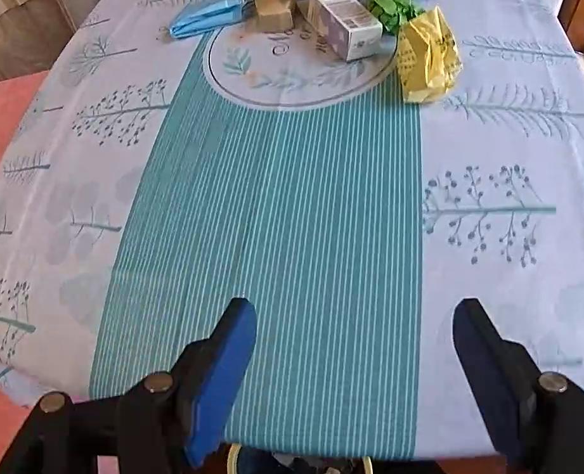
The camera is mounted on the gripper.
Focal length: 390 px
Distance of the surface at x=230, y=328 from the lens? 10.5 centimeters.
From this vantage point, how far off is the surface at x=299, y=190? 28.3 centimeters.
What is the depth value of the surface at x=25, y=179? 34.6 centimeters.
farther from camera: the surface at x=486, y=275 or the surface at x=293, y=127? The surface at x=293, y=127.
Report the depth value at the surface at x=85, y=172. 33.0 centimeters.
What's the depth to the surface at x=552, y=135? 26.4 centimeters.
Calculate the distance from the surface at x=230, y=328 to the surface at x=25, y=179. 37.5 centimeters.
